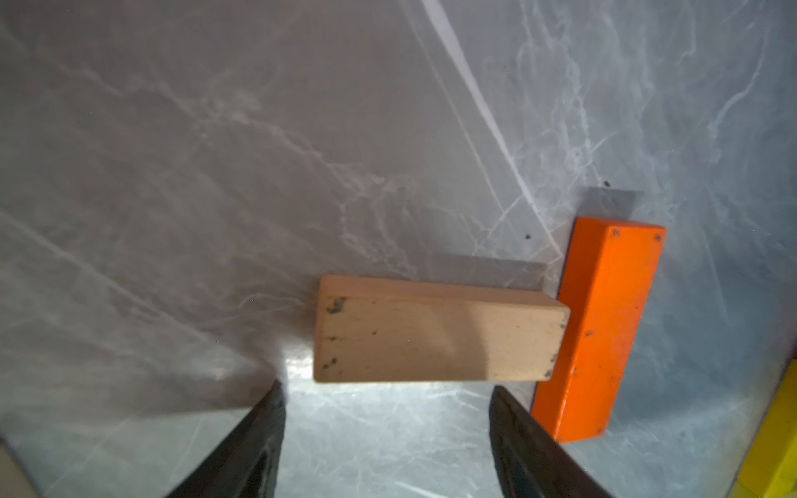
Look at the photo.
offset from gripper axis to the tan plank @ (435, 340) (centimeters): right by 1.5, then up by 2.0
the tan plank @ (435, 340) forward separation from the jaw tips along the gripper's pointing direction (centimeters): 0.6
